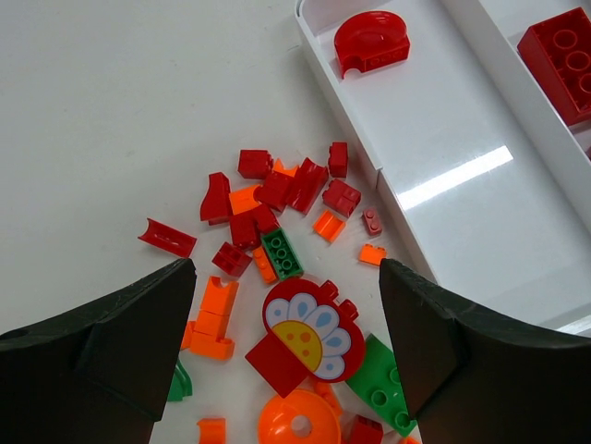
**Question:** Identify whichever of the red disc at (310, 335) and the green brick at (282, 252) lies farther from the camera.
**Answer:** the green brick

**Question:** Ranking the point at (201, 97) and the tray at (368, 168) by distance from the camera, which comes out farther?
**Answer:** the point at (201, 97)

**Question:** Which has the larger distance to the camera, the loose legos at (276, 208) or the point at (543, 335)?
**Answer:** the loose legos at (276, 208)

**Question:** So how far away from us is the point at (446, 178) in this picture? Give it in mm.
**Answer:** 233 millimetres

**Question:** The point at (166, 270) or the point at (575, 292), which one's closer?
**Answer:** the point at (166, 270)

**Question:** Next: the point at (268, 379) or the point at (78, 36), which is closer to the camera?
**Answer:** the point at (268, 379)

